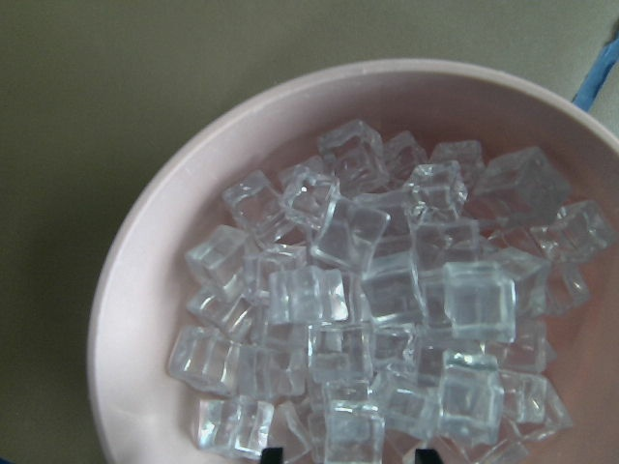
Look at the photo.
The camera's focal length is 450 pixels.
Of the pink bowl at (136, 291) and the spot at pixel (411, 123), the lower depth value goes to the pink bowl at (136, 291).
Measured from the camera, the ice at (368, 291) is 17.5 cm away.
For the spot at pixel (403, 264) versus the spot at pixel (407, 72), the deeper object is the spot at pixel (403, 264).
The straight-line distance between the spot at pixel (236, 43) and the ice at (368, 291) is 13.7 cm.
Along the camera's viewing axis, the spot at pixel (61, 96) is 22.1 cm out.
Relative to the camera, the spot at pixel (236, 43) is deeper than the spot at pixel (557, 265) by 4.4 cm.
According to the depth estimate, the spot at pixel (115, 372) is 15.2 cm from the camera.
